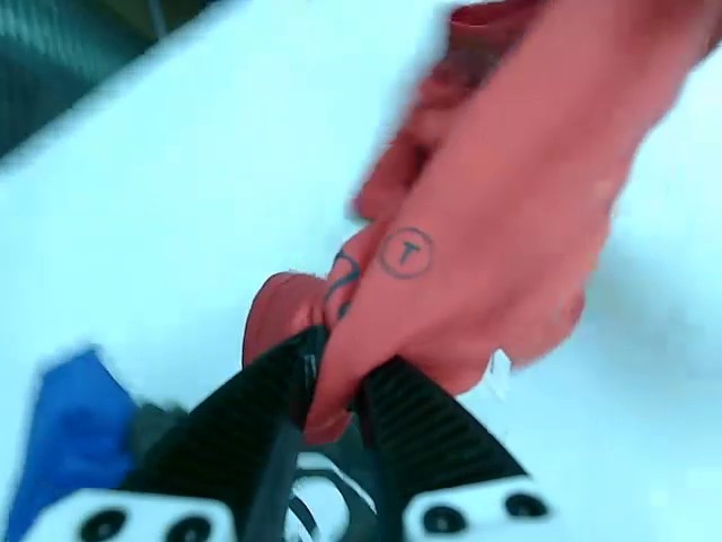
Estimate the distance that separates pixel (169, 403) and pixel (214, 164). Give it in centimetres. Answer: 21.7
Say the depth of pixel (332, 465). Give it in centimetres. Answer: 34.6
Give me the range from the camera to pixel (598, 477). Give it in centimetres. Answer: 29.4
Is pixel (689, 256) in front of pixel (169, 403), as seen from the camera? Return a boolean. Answer: true
What's the range from the camera to pixel (702, 463)? Give it in centimetres. Answer: 27.5
What's the camera's distance to pixel (214, 164)? Give it in centimetres. Answer: 47.5
Let me know the depth of pixel (254, 193). Give it in centimetres. Answer: 45.0
